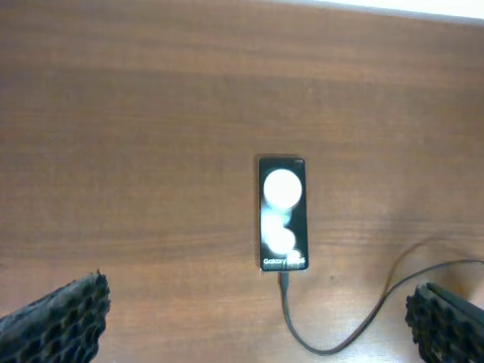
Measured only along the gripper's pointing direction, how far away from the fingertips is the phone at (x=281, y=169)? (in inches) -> 14.7
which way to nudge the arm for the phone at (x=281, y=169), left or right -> right
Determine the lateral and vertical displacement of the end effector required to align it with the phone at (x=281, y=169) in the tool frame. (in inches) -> right by 0.9, then down by 4.9
